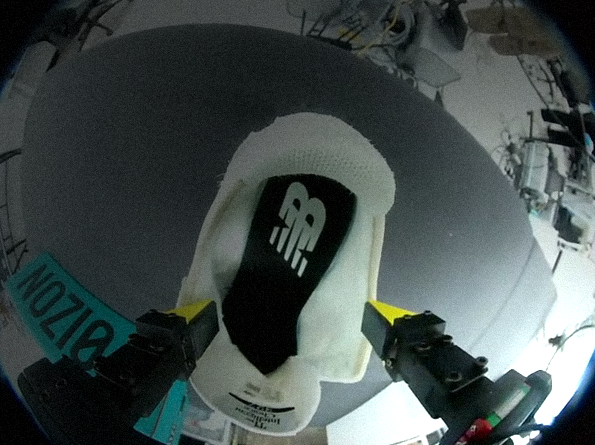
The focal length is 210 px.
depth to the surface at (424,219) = 7.0 inches
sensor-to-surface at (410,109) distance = 5.7 inches
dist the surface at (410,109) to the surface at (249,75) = 5.6 inches
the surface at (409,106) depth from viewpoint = 5.7 inches
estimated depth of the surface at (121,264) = 7.2 inches
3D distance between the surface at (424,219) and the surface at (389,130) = 3.6 inches
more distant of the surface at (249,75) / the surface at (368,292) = the surface at (249,75)
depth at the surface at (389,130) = 6.0 inches
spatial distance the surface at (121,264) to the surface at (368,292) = 10.6 inches
